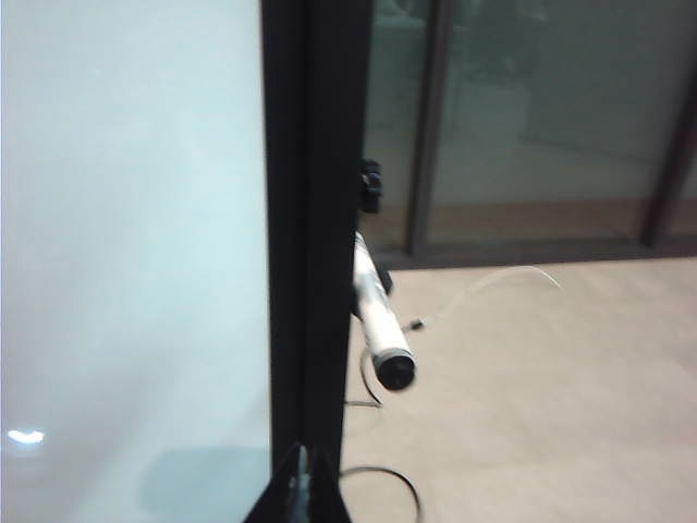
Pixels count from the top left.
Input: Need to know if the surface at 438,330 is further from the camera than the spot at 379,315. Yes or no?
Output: yes
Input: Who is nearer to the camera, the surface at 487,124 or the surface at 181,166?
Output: the surface at 181,166
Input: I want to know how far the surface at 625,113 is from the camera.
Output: about 6.0 feet
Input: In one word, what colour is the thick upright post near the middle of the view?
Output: Black
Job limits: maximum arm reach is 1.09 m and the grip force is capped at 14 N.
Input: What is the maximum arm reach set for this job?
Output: The maximum arm reach is set to 1.09 m.
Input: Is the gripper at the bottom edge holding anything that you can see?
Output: Nothing visible
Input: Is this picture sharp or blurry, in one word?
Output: Blurry
